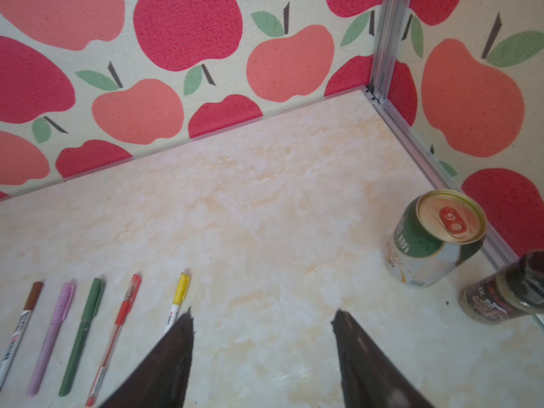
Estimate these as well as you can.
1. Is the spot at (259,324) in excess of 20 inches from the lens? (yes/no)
no
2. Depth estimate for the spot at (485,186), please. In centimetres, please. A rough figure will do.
The spot at (485,186) has a depth from the camera of 35 centimetres.
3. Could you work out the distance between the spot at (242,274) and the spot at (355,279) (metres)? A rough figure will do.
The distance separating the spot at (242,274) and the spot at (355,279) is roughly 0.16 metres.
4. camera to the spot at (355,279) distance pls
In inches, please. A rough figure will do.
The spot at (355,279) has a depth from the camera of 12 inches.
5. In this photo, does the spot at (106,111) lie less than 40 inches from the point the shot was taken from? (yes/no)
yes
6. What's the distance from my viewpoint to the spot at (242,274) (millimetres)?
The spot at (242,274) has a depth from the camera of 339 millimetres.
